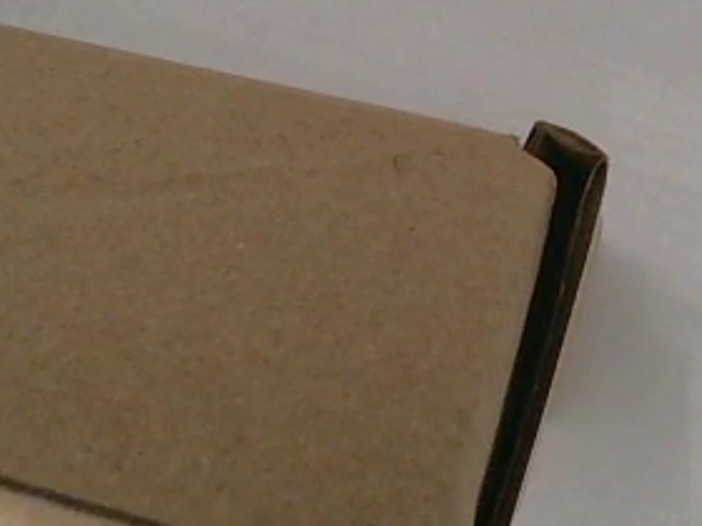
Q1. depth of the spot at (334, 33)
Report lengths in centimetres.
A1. 26 centimetres.

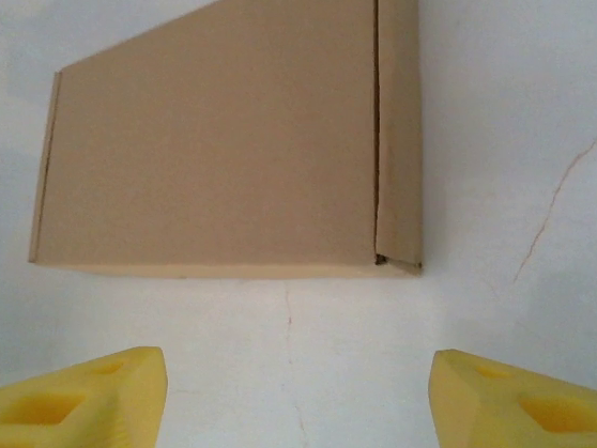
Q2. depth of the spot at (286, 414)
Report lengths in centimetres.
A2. 24 centimetres.

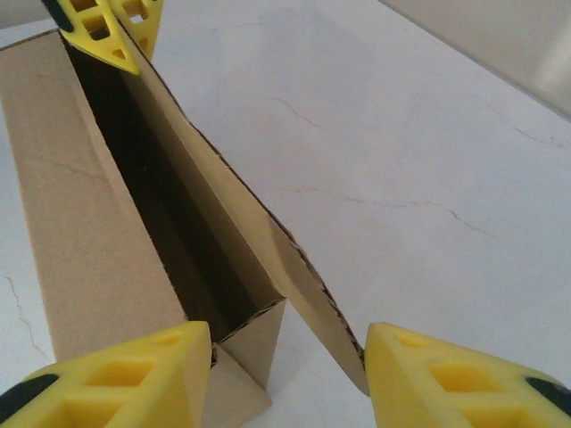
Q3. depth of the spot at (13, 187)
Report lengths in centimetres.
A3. 38 centimetres.

